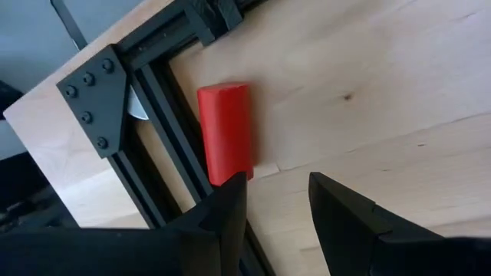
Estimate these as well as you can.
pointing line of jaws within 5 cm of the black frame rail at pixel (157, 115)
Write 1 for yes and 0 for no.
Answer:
0
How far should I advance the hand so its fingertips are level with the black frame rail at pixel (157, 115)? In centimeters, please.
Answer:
I'd say 5.9 cm.
